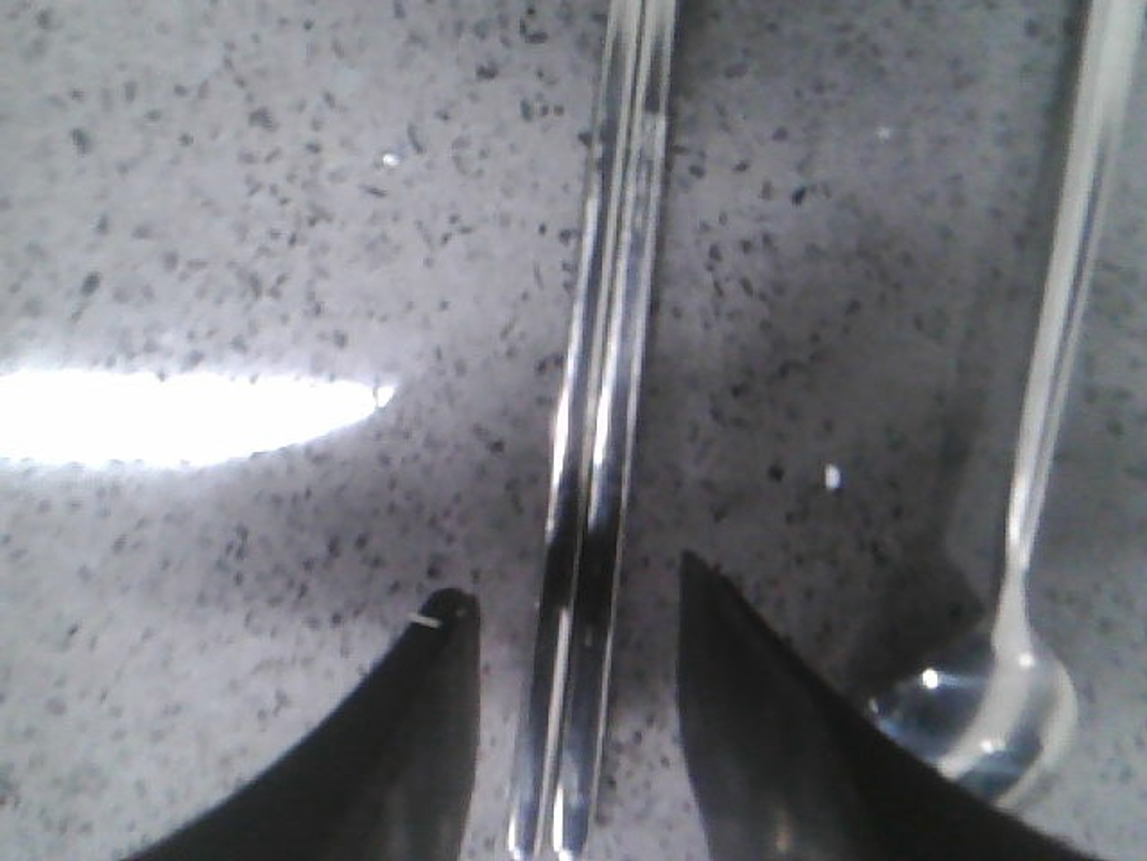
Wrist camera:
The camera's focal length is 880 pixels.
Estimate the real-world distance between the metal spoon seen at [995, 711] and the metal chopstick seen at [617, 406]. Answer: 0.081 metres
